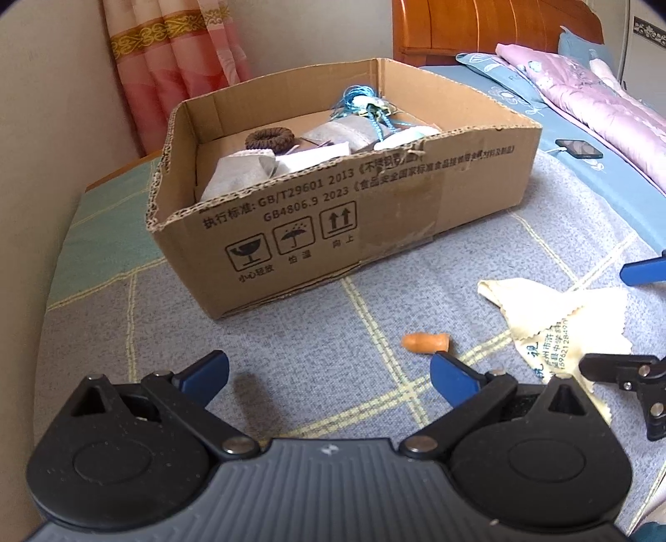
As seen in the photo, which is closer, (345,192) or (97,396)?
(97,396)

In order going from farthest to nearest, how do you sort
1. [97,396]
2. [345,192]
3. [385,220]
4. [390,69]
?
[390,69] → [385,220] → [345,192] → [97,396]

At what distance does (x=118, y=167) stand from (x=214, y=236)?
52.9cm

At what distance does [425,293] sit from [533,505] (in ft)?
0.484

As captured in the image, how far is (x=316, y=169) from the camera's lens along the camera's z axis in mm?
127

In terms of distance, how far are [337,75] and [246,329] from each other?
309 mm

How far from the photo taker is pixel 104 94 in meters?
0.414

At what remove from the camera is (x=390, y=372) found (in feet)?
0.488

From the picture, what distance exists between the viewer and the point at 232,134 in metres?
0.316

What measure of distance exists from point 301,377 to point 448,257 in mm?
119

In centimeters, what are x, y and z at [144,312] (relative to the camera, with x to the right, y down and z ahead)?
(-12.5, 2.2, 18.3)

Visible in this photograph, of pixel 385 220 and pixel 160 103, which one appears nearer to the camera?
pixel 385 220

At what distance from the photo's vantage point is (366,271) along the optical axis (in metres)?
0.191

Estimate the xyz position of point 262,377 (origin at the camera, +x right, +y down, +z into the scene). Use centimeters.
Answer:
(-3.5, 5.0, 15.3)

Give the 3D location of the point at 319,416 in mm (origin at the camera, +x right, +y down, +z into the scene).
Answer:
(-5, 65, 138)

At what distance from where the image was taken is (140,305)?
187mm

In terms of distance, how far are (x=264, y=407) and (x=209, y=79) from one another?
0.752m

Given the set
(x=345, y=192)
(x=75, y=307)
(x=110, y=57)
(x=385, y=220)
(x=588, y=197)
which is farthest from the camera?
(x=110, y=57)

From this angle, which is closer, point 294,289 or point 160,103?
point 294,289

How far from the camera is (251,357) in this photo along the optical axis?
6.29 inches

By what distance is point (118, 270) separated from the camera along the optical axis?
0.211 meters

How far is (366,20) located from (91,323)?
1.299 m

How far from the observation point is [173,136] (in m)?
0.201
